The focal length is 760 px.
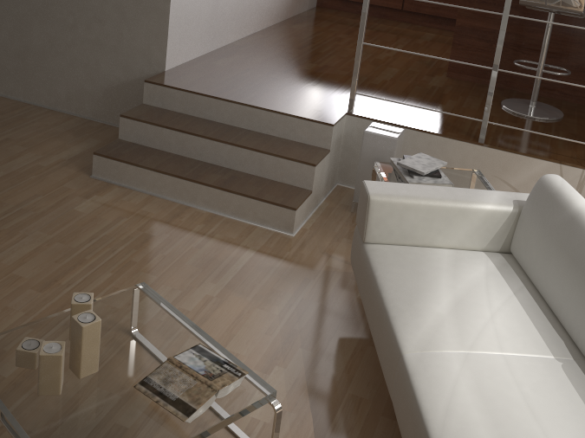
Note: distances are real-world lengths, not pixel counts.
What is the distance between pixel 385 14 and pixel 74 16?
331 centimetres

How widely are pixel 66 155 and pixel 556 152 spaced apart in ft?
9.16

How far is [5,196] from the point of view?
3.94 m

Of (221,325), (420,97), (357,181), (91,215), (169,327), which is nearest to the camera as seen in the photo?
(169,327)

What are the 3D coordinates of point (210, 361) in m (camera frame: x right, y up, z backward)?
(-0.26, -0.43, -2.52)

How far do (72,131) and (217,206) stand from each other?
4.49ft

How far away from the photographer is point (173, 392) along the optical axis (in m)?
2.37

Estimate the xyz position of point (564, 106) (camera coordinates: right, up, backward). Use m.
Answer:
(1.81, 0.74, -5.04)

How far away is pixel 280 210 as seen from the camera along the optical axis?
3.92 m

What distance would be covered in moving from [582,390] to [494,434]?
399 mm

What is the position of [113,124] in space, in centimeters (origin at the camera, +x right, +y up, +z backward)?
(-119, 62, -499)

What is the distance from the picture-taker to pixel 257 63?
5.11 metres

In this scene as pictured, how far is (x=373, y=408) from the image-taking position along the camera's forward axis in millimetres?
2887

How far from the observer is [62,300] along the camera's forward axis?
3208 mm

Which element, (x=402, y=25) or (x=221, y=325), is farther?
(x=402, y=25)

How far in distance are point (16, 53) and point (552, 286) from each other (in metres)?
3.84

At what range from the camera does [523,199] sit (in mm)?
3225

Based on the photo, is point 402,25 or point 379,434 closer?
point 379,434

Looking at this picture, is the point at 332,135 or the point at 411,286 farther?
the point at 332,135

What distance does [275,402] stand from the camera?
2.51m

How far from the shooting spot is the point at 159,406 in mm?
2377

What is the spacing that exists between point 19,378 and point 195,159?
2048 millimetres

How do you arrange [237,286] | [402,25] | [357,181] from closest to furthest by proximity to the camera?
[237,286] → [357,181] → [402,25]
